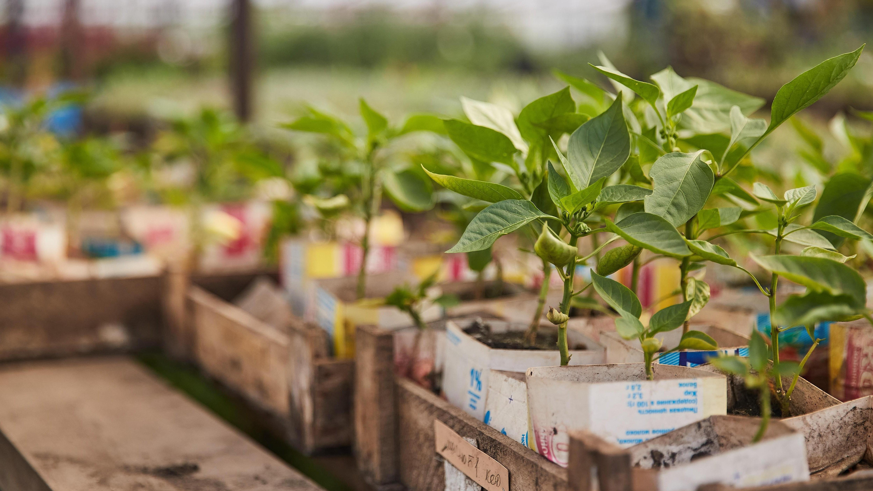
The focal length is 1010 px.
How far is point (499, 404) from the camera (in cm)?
52.7
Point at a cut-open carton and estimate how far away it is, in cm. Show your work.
Position in the image: (617, 402)
Edges: (530, 411), (725, 391)
Apparent size = sqrt((725 - 530)**2 + (411 - 391)**2) = 196 px
Physical size ~ 9.0 cm
Distance = focal length * physical size / apparent size = 1010 * 9.0 / 196 = 46.4 cm
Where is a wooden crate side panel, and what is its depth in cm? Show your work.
Position in the image: (241, 351)
Edges: (189, 291), (288, 409)
Apparent size = sqrt((288 - 189)**2 + (409 - 291)**2) = 154 px
Physical size ~ 11.6 cm
Distance = focal length * physical size / apparent size = 1010 * 11.6 / 154 = 76.1 cm
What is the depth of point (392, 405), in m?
0.604
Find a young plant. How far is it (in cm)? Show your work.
Position in the image: (516, 159)
Edges: (512, 115), (528, 337)
Apparent size = sqrt((528 - 512)**2 + (337 - 115)**2) = 223 px
Physical size ~ 12.2 cm
Distance = focal length * physical size / apparent size = 1010 * 12.2 / 223 = 55.3 cm
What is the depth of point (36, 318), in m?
0.865
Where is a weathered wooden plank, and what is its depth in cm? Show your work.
Position in the image: (375, 404)
Edges: (371, 326), (378, 483)
Apparent size = sqrt((378 - 371)**2 + (483 - 326)**2) = 157 px
Physical size ~ 9.4 cm
Distance = focal length * physical size / apparent size = 1010 * 9.4 / 157 = 60.5 cm
